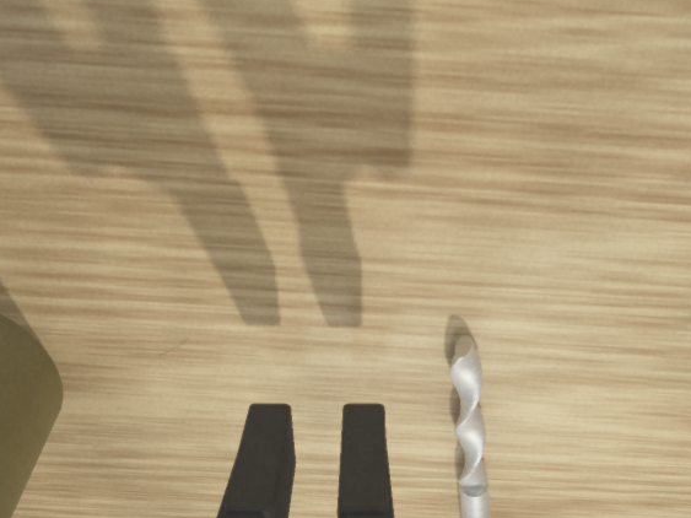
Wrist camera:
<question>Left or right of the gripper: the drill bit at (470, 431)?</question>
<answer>right</answer>
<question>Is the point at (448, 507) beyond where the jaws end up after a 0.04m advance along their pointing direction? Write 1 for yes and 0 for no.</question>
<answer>0</answer>
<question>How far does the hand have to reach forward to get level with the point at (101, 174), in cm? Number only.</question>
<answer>2.2</answer>
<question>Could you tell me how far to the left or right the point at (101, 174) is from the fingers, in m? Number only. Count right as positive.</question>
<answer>-0.042</answer>
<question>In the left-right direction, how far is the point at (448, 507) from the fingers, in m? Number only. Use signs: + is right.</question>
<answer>0.032</answer>
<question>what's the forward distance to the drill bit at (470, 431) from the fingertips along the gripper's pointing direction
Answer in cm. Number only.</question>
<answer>1.7</answer>
